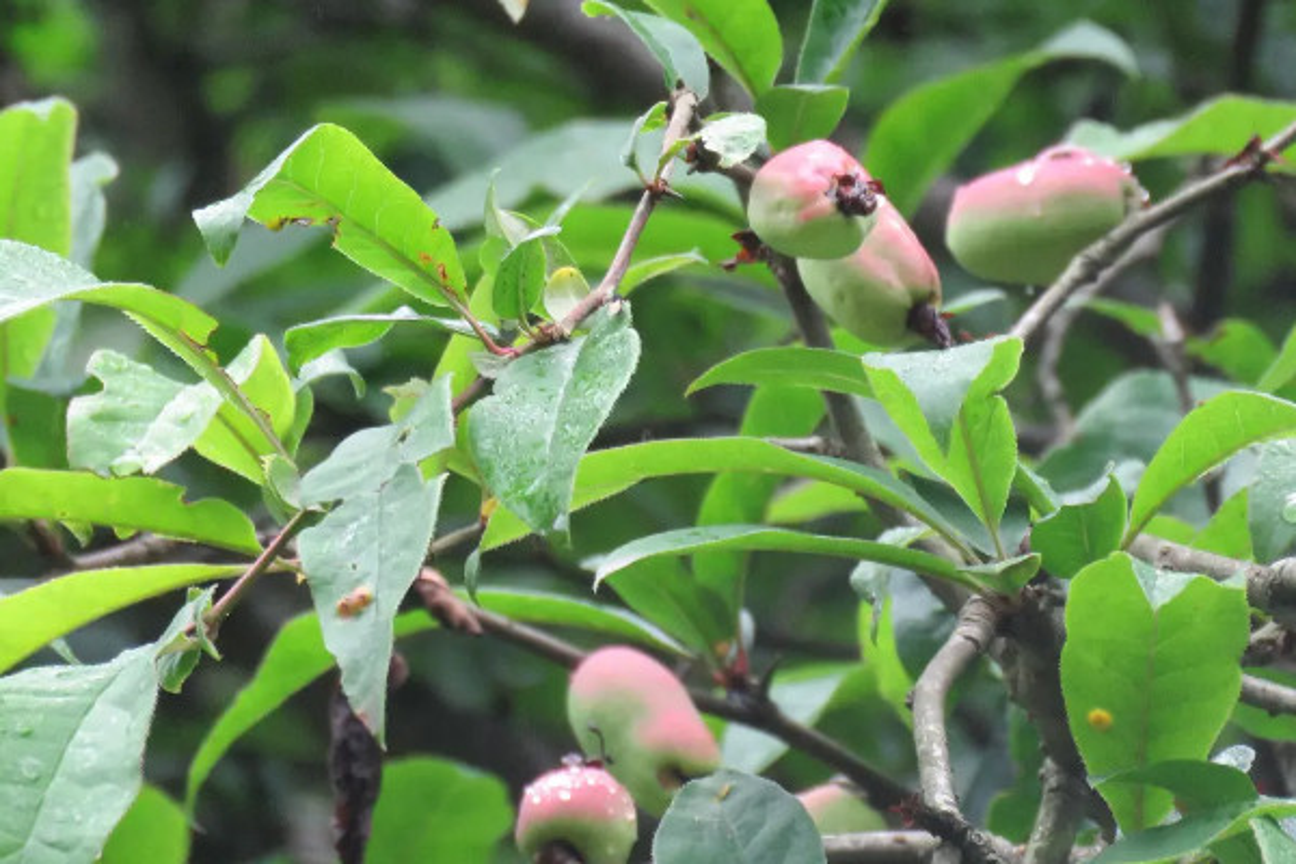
Query: How far does the thin twig located at <251, 575> sit from the large green leaf located at <720, 459> in cm? Round it. Don't use digits.
Result: nine centimetres
Query: Checking: how far is the narrow leaf located at <368, 579> from my camera right now in cm? Round it. Don't use digits.
Result: forty-two centimetres
Query: Which one is deeper in the image, the thin twig located at <251, 575> or the spot at pixel <1247, 119>?
Result: the spot at pixel <1247, 119>
Query: Straight-line distance, the narrow leaf located at <368, 579> to the spot at pixel <1247, 119> in cm? Round it. Don't use digits.
Result: thirty-three centimetres
Query: If I'm looking through this camera, how far away is the large green leaf located at <720, 459> in cm? Round it. Don't use digits.
Result: fifty centimetres
Query: Quick one: depth of the spot at pixel <793, 208> in cm? Round it. Don't use digits.
Result: forty-nine centimetres
Query: When you look at this picture and think about how far things are from the camera, which would you say is nearer, the spot at pixel <52, 398> or the spot at pixel <415, 273>?
Result: the spot at pixel <415, 273>
